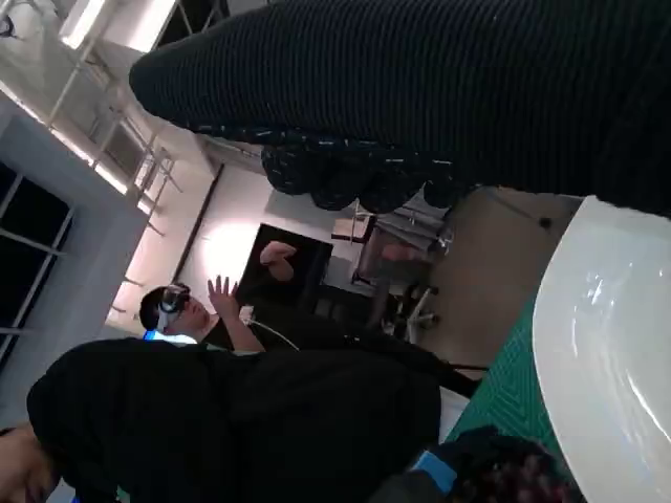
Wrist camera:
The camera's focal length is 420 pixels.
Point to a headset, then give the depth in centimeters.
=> x=173, y=309, 116.9 cm
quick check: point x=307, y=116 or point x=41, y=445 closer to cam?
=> Point x=307, y=116
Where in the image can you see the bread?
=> Bread not found
